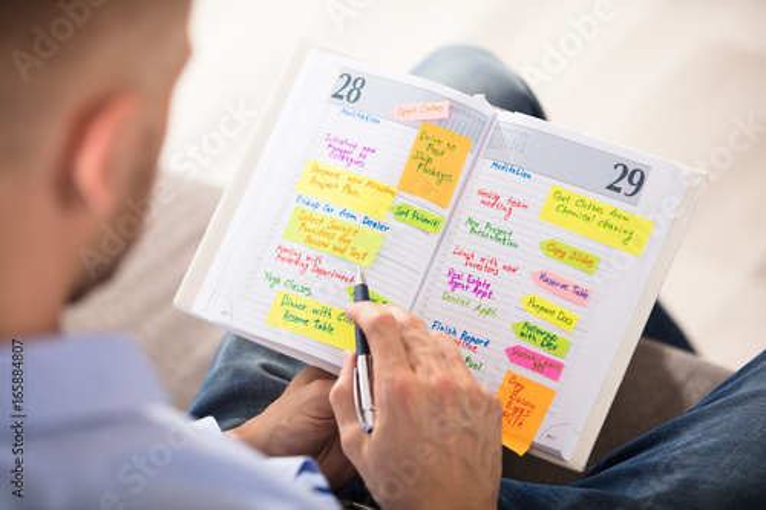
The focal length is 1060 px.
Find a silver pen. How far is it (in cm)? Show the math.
Position in the image: (363, 363)
Edge pixels: (359, 268), (365, 431)
Span in pixels = √((365 − 359)² + (431 − 268)²) = 163 px
Physical span ≈ 9.7 cm
Depth = focal length × physical span / span in pixels = 1060 × 9.7 / 163 = 63.1 cm
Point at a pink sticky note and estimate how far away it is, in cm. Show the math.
Position in the image: (535, 362)
Edge pixels: (506, 349), (561, 371)
Span in pixels = √((561 − 506)² + (371 − 349)²) = 59 px
Physical span ≈ 3.9 cm
Depth = focal length × physical span / span in pixels = 1060 × 3.9 / 59 = 70.1 cm
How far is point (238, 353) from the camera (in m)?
0.771
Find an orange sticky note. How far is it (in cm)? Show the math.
Position in the image: (523, 411)
Edge pixels: (518, 454), (524, 377)
Span in pixels = √((524 − 518)² + (454 − 377)²) = 77 px
Physical span ≈ 5.0 cm
Depth = focal length × physical span / span in pixels = 1060 × 5.0 / 77 = 68.8 cm
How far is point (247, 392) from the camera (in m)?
0.747
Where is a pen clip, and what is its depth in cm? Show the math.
Position in the image: (359, 405)
Edge pixels: (354, 368), (366, 432)
Span in pixels = √((366 − 354)² + (432 − 368)²) = 65 px
Physical span ≈ 3.9 cm
Depth = focal length × physical span / span in pixels = 1060 × 3.9 / 65 = 63.6 cm
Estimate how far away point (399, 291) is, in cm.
69.2
